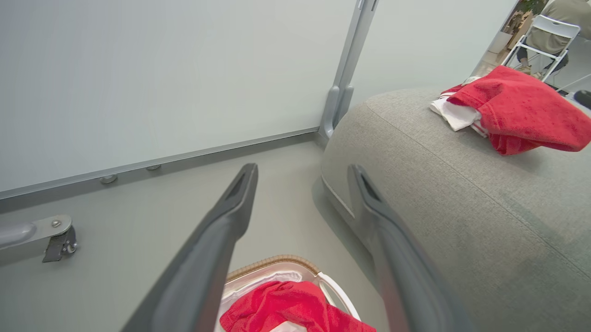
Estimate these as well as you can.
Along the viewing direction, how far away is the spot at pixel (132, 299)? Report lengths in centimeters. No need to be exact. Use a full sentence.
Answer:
Seen from the camera, the spot at pixel (132, 299) lies at a depth of 40 centimeters.
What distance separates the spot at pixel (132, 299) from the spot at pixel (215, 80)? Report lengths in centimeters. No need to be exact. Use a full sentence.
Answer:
The estimated distance from the spot at pixel (215, 80) to the spot at pixel (132, 299) is 47 centimeters.
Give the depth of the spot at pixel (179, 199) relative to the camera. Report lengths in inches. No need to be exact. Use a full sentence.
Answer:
The z-distance from the camera to the spot at pixel (179, 199) is 23 inches.
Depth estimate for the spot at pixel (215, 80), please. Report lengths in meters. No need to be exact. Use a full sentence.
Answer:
The spot at pixel (215, 80) is at a depth of 0.52 meters.
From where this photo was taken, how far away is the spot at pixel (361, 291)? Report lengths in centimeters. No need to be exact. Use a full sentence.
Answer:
The z-distance from the camera to the spot at pixel (361, 291) is 49 centimeters.
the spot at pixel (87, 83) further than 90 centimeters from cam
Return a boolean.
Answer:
False
